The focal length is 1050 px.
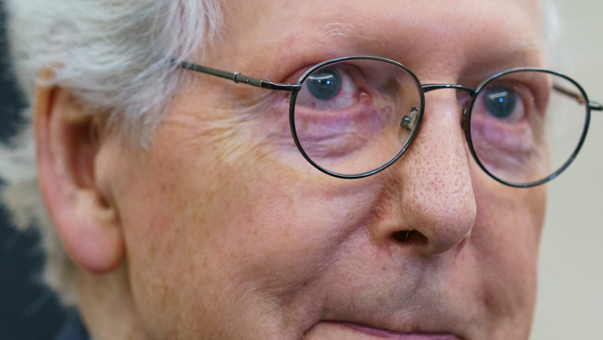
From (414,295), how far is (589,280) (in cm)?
235

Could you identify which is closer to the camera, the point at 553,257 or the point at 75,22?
the point at 75,22

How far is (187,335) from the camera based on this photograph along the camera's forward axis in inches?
42.5

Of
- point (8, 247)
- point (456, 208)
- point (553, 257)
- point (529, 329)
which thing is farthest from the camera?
point (553, 257)

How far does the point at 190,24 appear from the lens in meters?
1.10

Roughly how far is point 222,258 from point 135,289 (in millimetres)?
153

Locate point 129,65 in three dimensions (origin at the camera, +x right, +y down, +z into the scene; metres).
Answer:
(-0.19, -0.11, 1.15)

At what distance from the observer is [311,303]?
1.02 meters

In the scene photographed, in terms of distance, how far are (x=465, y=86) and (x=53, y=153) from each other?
48 cm

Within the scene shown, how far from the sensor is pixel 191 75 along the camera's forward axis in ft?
3.61

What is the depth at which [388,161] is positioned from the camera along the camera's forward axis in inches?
40.4

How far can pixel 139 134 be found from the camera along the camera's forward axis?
1.13 metres

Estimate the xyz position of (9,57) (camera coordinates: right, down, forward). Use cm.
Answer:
(-53, -20, 195)

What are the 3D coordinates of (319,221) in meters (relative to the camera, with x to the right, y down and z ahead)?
(0.02, 0.05, 1.01)

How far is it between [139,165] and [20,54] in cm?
34

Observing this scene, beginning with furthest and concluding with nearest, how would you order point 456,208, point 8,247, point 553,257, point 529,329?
point 553,257 > point 8,247 > point 529,329 > point 456,208

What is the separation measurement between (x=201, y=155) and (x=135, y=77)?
14 cm

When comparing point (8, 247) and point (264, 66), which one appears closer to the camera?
point (264, 66)

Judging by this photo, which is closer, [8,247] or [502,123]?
[502,123]

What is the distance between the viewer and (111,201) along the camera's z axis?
1179 millimetres

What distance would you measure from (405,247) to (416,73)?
0.17m

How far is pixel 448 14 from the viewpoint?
1045 mm

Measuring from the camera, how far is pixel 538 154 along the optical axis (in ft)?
3.97
